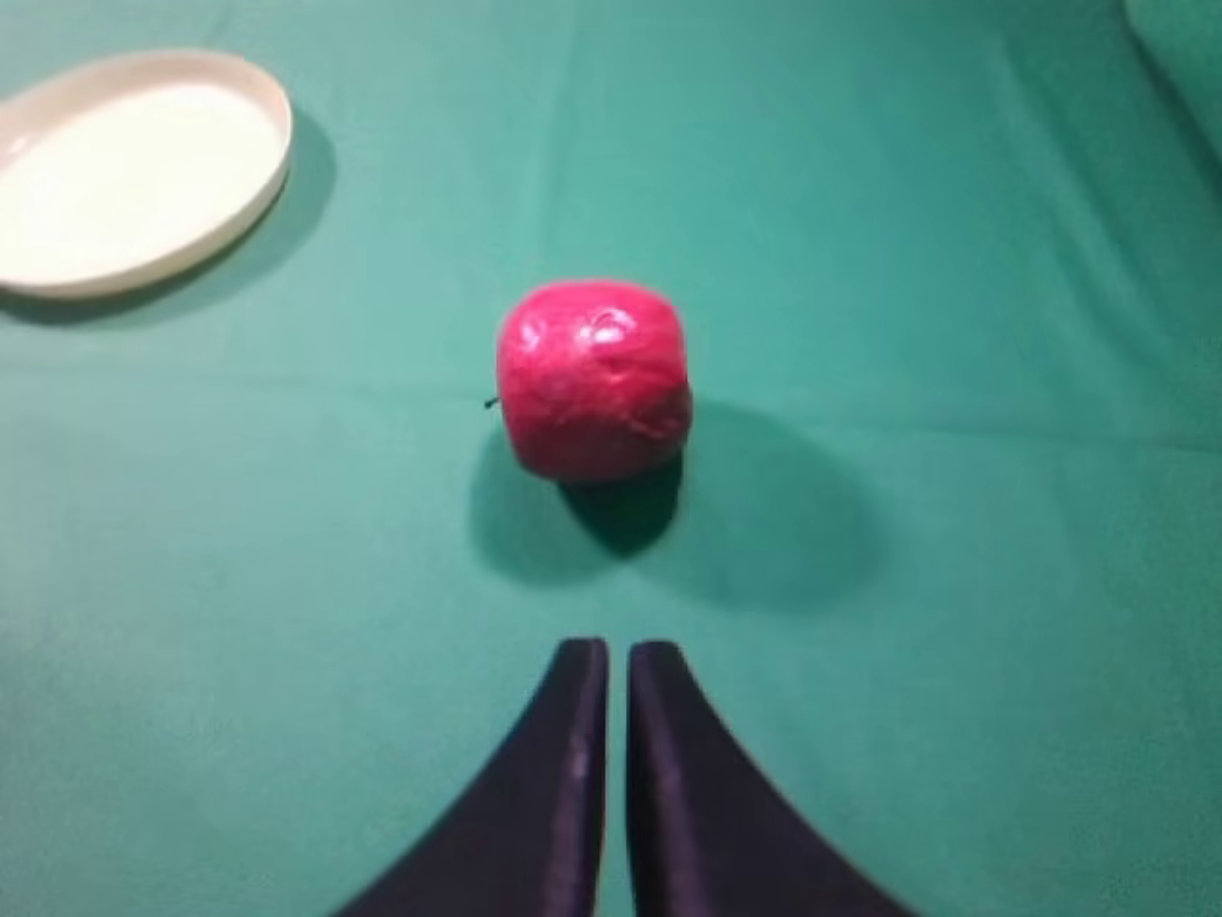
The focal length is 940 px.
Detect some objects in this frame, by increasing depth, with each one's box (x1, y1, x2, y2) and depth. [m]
1. red apple: [496, 281, 693, 483], 0.318 m
2. white plate: [0, 50, 292, 298], 0.499 m

